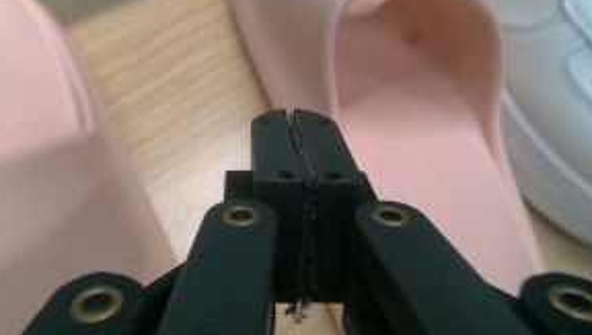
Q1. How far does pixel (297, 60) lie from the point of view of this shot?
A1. 18.9 cm.

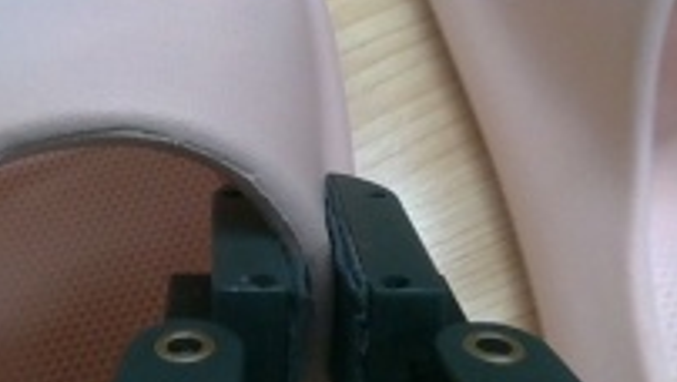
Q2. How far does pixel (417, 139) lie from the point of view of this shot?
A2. 19.7 cm.

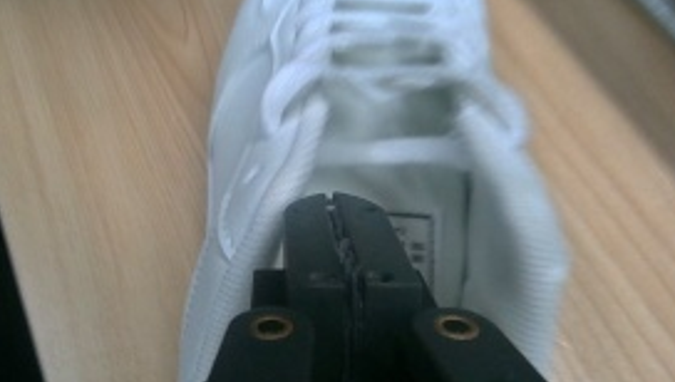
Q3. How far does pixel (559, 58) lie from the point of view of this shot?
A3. 25.6 cm.

